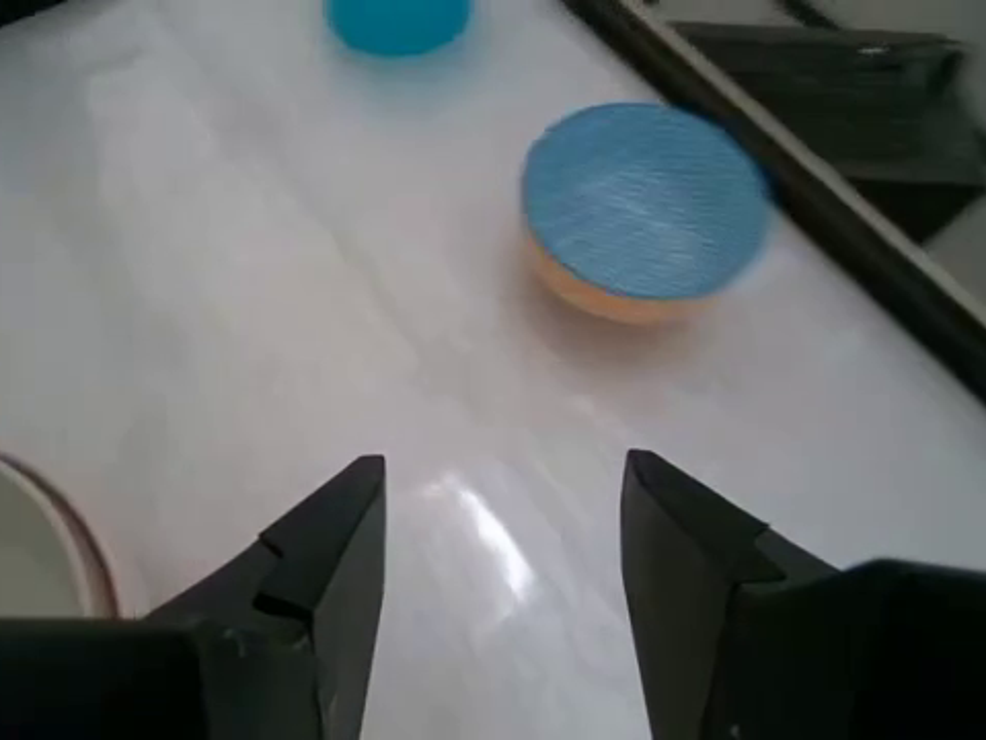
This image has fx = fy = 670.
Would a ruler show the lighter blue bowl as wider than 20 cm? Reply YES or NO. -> NO.
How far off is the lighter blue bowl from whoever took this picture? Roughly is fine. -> Approx. 33 cm.
